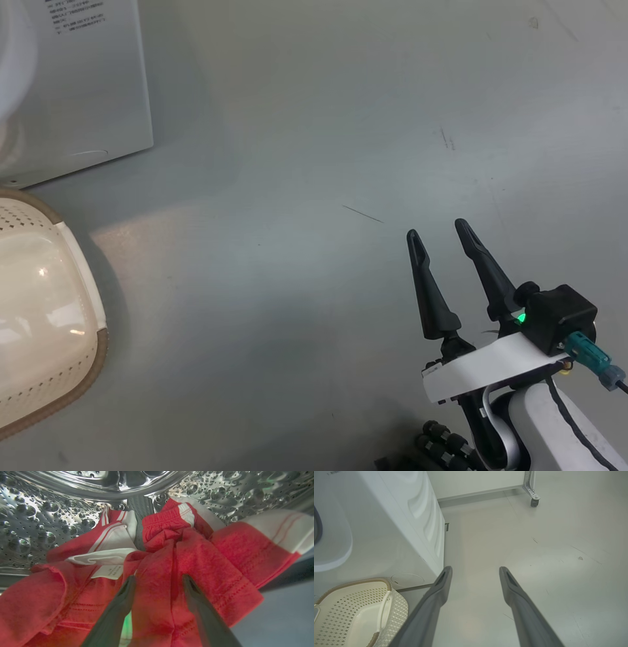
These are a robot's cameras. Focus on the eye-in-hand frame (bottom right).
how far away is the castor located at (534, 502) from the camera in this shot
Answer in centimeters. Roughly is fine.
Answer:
The camera is 70 centimeters from the castor located at (534, 502).
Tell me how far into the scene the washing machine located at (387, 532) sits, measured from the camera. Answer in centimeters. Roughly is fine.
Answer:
Maybe 27 centimeters.
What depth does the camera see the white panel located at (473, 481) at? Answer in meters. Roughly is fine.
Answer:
0.72 meters, roughly.
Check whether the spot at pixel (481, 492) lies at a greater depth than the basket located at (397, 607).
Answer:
Yep
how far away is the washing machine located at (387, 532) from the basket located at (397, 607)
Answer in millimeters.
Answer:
Straight line: 237 millimeters.
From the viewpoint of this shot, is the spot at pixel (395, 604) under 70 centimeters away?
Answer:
Yep
